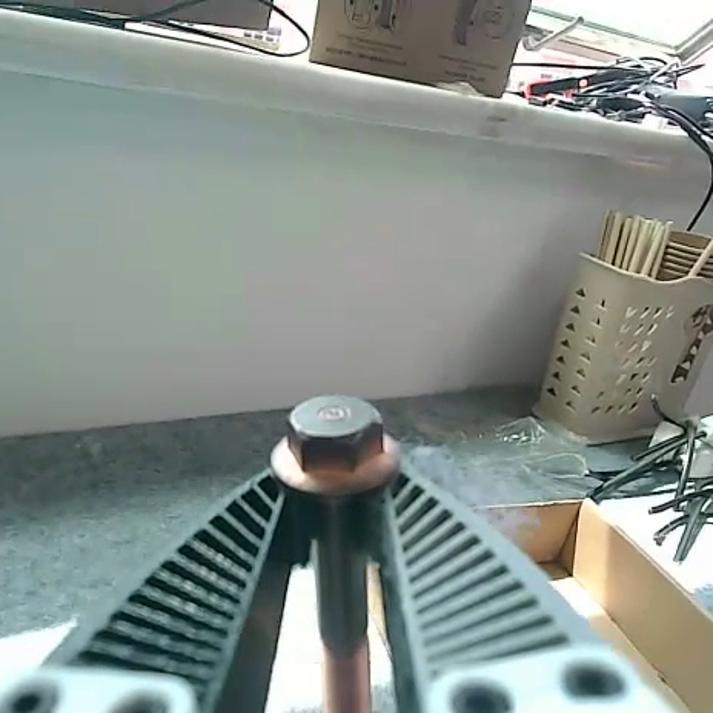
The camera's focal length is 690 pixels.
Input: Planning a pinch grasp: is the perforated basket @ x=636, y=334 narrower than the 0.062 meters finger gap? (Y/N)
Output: N
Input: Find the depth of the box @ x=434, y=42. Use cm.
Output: ~51.2 centimeters
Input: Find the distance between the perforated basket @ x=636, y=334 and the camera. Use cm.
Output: ~58.5 centimeters
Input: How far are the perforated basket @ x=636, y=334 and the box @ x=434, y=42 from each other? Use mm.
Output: ~287 millimeters
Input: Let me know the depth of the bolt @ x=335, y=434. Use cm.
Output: ~11.4 centimeters
